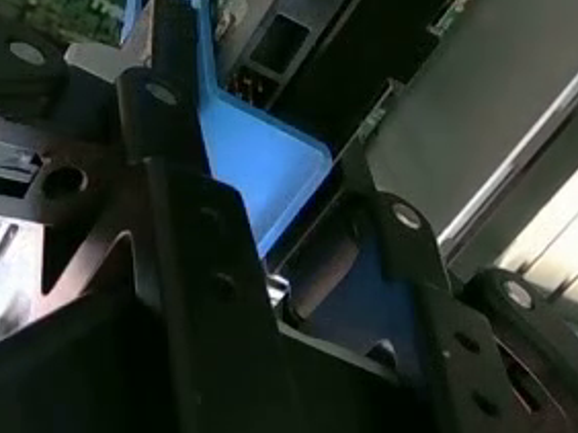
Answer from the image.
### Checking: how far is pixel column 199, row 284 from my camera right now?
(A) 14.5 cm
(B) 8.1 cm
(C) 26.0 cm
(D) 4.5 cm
B

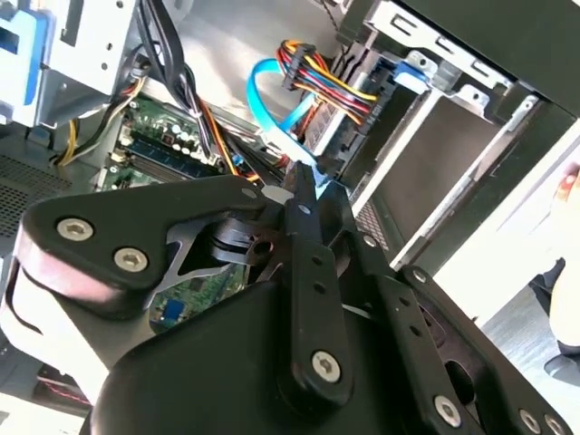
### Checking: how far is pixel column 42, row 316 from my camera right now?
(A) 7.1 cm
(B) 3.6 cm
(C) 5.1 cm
A

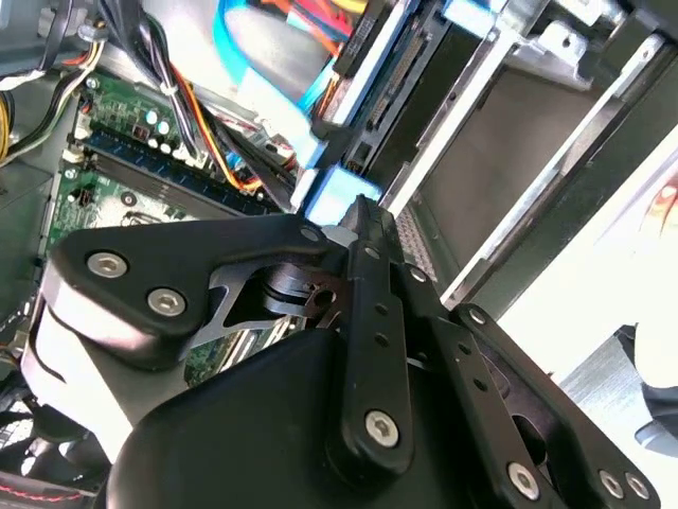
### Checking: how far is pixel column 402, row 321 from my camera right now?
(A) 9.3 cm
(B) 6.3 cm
A

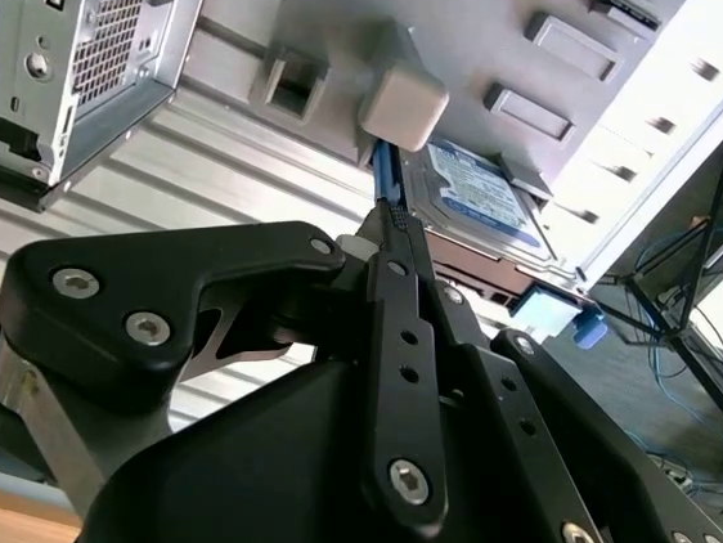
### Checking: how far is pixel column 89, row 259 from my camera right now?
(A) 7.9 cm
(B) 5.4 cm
A

